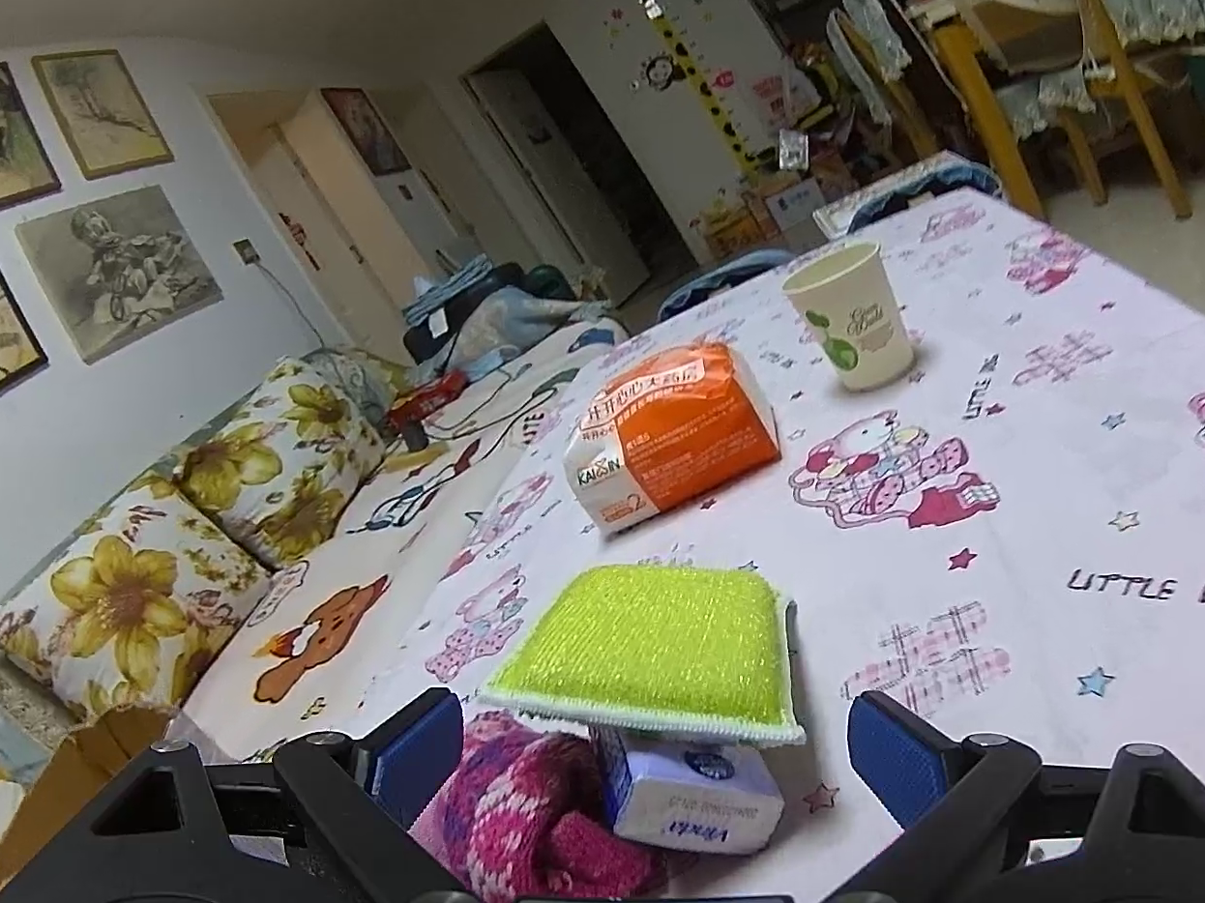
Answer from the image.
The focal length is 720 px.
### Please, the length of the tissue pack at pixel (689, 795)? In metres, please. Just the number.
0.049

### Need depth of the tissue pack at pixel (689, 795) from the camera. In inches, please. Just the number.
7.0

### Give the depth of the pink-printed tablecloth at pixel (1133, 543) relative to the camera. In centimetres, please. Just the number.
21.2

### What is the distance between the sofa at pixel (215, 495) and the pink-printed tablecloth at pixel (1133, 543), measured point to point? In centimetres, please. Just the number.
141.6

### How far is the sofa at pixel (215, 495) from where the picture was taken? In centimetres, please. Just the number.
119.7

